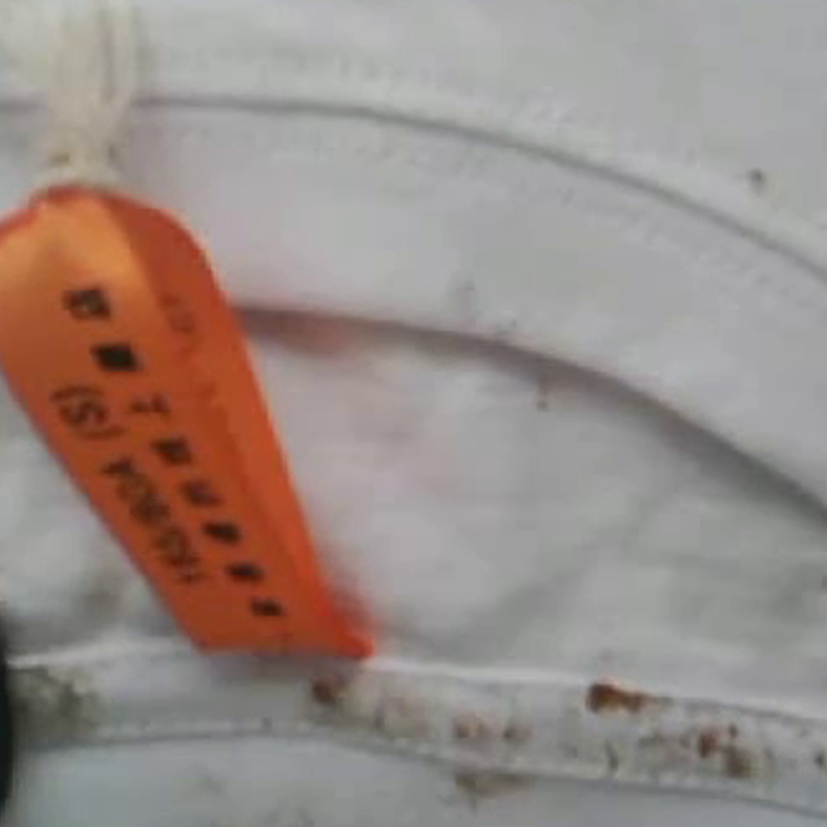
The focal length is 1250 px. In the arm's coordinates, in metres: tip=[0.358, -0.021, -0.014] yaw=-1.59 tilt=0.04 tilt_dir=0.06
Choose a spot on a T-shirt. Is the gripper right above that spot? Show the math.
T-shirt: at (754, 222)
Going straight down, the gripper lands at: (508, 674)
Gap right in the image ≈ 0.021 m
Gap up in the image ≈ 0.043 m
Image right, in the arm's axes = (cos(yaw), sin(yaw)) = (cos(-1.59), sin(-1.59)) = (-0.019, -1.000)
Image up, in the arm's axes = (-sin(yaw), cos(yaw)) = (1.000, -0.019)
Move = gap right × image right + gap up × image up = 0.021 × (-0.019, -1.000) + 0.043 × (1.000, -0.019) = (0.043, -0.022) m
Target = tip + move = (0.358, -0.021) + (0.043, -0.022) = (0.401, -0.043) m
Length of the move = √(0.043² + (-0.022)²) = 0.048 m
Lined up (within 0.02 m)? 0.048 ≥ 0.02, so no
